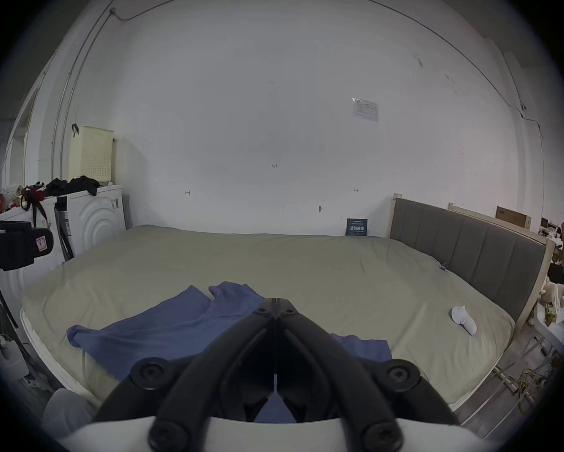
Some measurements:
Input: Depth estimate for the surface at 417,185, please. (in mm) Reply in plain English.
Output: The surface at 417,185 appears at a camera distance of 1238 millimeters.
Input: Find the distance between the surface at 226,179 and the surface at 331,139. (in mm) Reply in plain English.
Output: The real-world distance between the surface at 226,179 and the surface at 331,139 is approximately 790 millimeters.
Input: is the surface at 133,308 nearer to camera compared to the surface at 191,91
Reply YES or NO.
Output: YES
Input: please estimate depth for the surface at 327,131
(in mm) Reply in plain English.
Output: Along the camera's viewing axis, the surface at 327,131 is 1120 millimeters out.
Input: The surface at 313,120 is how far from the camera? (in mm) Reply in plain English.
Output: The distance between the camera and the surface at 313,120 comes out to 1098 millimeters.
